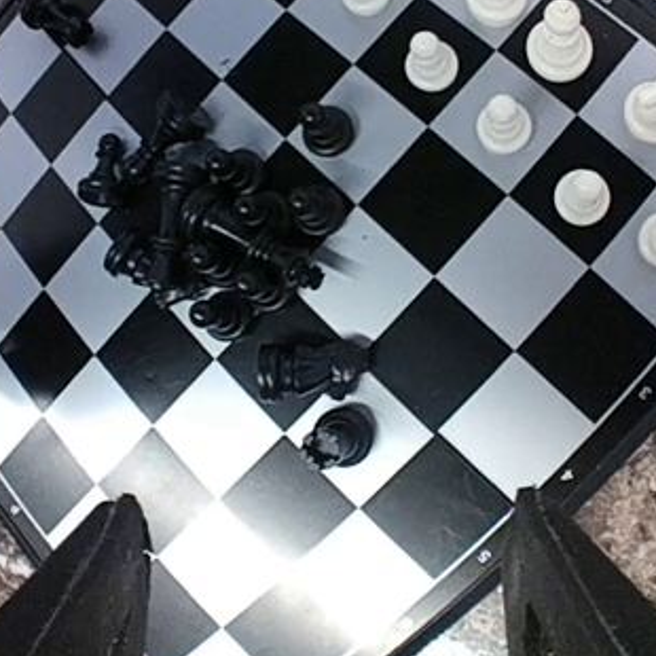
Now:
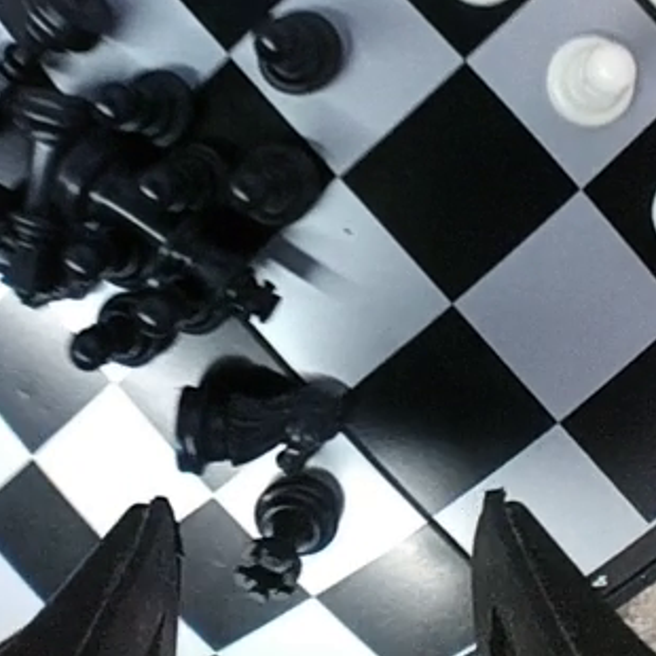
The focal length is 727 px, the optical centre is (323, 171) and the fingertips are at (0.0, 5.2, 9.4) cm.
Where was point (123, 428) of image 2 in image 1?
[220, 393]
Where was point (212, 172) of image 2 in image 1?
[279, 205]
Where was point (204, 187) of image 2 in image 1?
[273, 214]
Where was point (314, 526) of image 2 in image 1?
[355, 440]
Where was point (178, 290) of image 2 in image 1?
[261, 271]
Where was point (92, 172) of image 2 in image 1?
[203, 207]
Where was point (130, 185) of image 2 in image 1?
[228, 213]
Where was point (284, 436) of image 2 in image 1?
[331, 372]
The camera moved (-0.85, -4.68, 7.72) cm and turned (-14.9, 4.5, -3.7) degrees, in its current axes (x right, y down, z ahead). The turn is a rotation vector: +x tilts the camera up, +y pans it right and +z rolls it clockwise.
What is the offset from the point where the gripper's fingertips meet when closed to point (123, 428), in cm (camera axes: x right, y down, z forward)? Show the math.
Same point in image 1: (220, 393)
Lens distortion: large, but it mostly cancels out here
Without the rotation = (220, 393) rotated by (14.9, -4.5, 3.7) degrees = (159, 191)
Disparity in y = 191 - 428 = -237 px
Pixels from centre = 191 - 171 = 20 px
Depth = (focal length × move down - pixels from centre × move ahead) / disparity = (727 × (-4.68) - 20 × 7.72) / (-237) = (-3402.36 - 154.4) / (-237) = -3556.76 / (-237) = 15.0 cm
Right of the camera ≈ -4.4 cm
Down from the camera ≈ 5.7 cm
Offset = (right, down, depth) - fingertips = (-4.4, 5.7, 15.0) - (0.0, 5.2, 9.4) = (-4.4, 0.5, 5.6) cm
Between the fingers? no
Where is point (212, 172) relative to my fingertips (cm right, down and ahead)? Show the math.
Same point in image 1: (279, 205)
Lens distortion: small
Without the rotation = (279, 205) rotated by (14.9, -4.5, 3.7) degrees = (223, 8)
Disparity in y = 8 - 172 = -164 px
Pixels from centre = 8 - 171 = -163 px
Depth = (focal length × move down - pixels from centre × move ahead) / disparity = (727 × (-4.68) - (-163) × 7.72) / (-164) = (-3402.36 - (-1258.36)) / (-164) = -2144 / (-164) = 13.1 cm
Right of the camera = (x - centre x) × depth / focal length = (212 - 323) × 13.1 / 727 = -2.0 cm
Down from the camera = (y - centre y) × depth / focal length = (172 - 171) × 13.1 / 727 = 0.0 cm
Offset = (right, down, depth) - fingertips = (-2.0, 0.0, 13.1) - (0.0, 5.2, 9.4) = (-2.0, -5.2, 3.7) cm
Between the fingers? no
